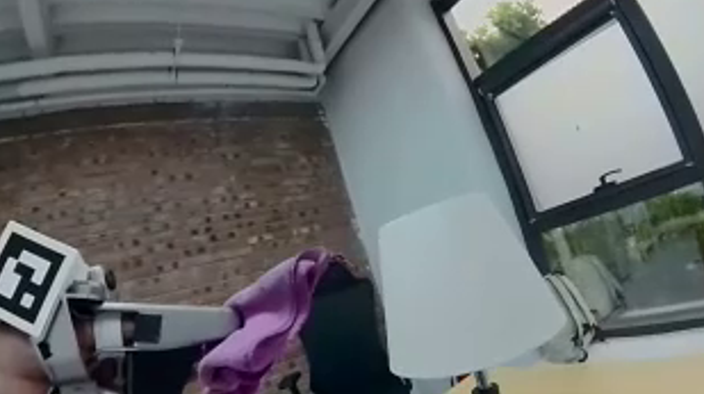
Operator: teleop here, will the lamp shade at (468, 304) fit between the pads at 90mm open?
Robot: No.
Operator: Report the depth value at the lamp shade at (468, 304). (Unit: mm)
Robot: Roughly 319mm from the viewpoint.
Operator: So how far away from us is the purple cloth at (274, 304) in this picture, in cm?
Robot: The purple cloth at (274, 304) sits about 26.0cm away.
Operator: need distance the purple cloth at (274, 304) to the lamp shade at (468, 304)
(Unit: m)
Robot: approx 0.177m
